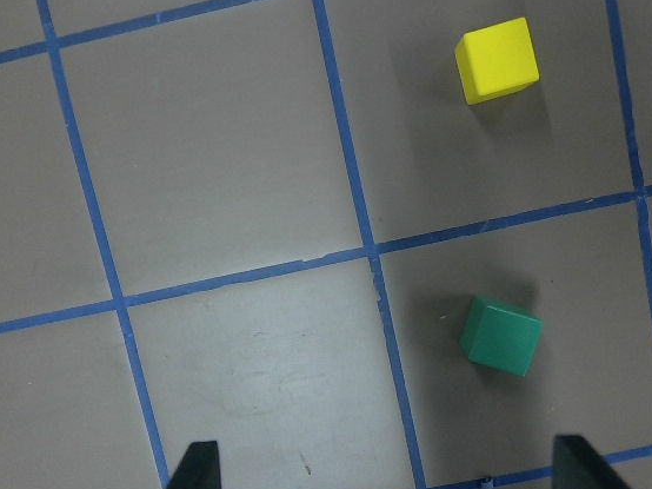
can see the yellow cube = YES.
depth reading for the green cube = 44.9 cm.
